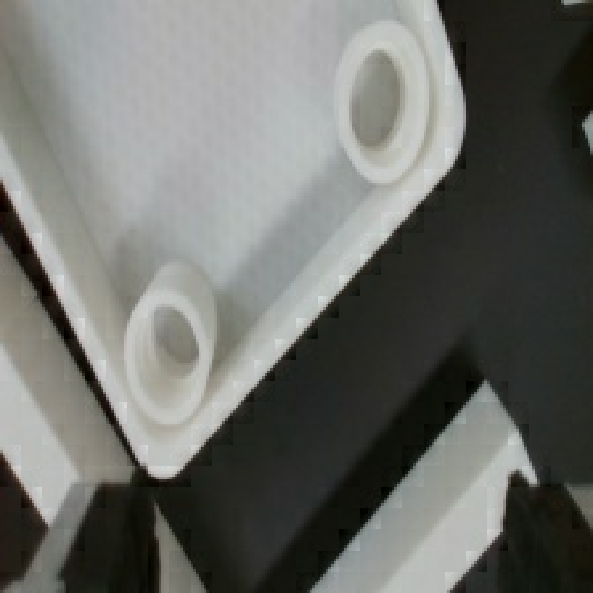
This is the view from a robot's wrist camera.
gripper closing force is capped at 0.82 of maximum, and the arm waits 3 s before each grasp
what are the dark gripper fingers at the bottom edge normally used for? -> they're used to grasp and hold objects.
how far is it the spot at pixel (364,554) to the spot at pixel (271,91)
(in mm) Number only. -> 131
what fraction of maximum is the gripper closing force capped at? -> 0.82
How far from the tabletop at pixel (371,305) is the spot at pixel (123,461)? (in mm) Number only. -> 123
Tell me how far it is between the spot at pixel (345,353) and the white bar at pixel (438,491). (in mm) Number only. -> 55
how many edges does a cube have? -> 12 edges
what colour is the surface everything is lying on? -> black or very dark grey
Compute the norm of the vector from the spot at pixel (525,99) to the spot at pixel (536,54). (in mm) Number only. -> 11
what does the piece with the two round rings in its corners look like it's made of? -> probably plastic
